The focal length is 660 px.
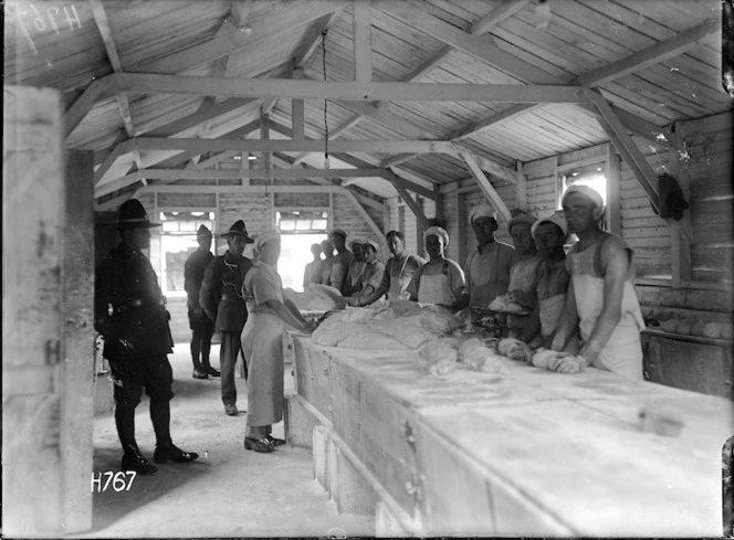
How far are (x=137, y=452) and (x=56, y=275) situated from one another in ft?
7.37

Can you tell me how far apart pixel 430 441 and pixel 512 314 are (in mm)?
2068

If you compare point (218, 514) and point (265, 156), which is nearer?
point (218, 514)

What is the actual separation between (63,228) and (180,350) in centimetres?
886

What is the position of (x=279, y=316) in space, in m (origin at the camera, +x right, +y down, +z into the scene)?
(-0.72, 0.38, 5.41)

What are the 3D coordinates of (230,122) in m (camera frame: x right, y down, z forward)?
(-2.50, -2.72, 12.10)

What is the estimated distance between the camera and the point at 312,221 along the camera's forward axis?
16469 millimetres

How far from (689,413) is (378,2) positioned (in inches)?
208

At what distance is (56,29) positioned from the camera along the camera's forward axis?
14.0 ft

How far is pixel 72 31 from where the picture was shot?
176 inches

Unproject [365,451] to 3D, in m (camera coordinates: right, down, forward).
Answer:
(-0.01, 0.88, 3.20)

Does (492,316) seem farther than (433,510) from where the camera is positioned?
Yes

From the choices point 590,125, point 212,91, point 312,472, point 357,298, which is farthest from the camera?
point 357,298

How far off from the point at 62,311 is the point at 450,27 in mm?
4463

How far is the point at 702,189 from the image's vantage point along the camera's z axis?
5855 millimetres

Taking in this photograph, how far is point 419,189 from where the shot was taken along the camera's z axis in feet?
42.2

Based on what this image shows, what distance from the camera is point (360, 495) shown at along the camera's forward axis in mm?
4043

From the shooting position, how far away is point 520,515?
166 cm

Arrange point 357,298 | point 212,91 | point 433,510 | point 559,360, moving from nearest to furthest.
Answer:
point 433,510
point 559,360
point 212,91
point 357,298

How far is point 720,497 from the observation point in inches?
68.0

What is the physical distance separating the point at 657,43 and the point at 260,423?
4.33 m

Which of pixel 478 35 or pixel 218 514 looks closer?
pixel 218 514

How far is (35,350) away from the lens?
2924 millimetres
